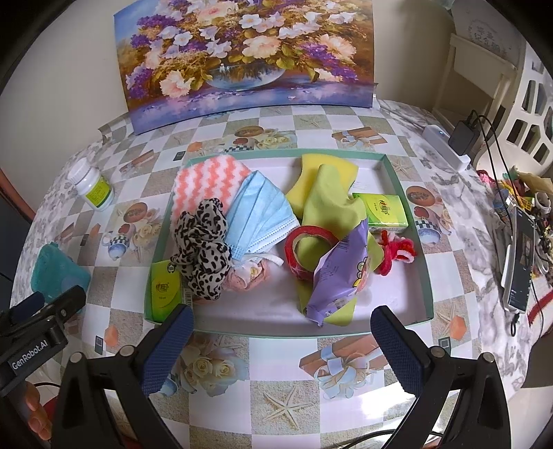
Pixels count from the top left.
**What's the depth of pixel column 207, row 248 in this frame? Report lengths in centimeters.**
16.5 cm

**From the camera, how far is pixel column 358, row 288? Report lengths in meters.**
0.155 m

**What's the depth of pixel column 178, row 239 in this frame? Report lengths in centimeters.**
16.4 cm

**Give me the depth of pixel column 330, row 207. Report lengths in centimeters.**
20.6 cm

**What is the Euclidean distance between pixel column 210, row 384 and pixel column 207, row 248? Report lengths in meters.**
0.138 m

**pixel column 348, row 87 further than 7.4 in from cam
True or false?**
true

